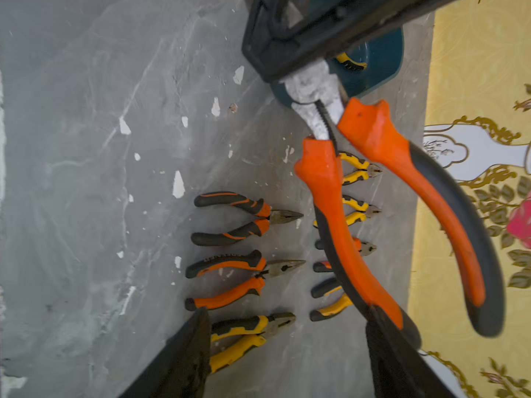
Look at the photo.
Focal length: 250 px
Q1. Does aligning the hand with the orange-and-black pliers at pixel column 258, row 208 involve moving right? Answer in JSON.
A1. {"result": false}

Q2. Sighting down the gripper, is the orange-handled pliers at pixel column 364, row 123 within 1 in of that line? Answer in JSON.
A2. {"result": false}

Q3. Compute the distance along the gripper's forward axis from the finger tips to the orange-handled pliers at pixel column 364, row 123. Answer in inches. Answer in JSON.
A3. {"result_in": 1.6}

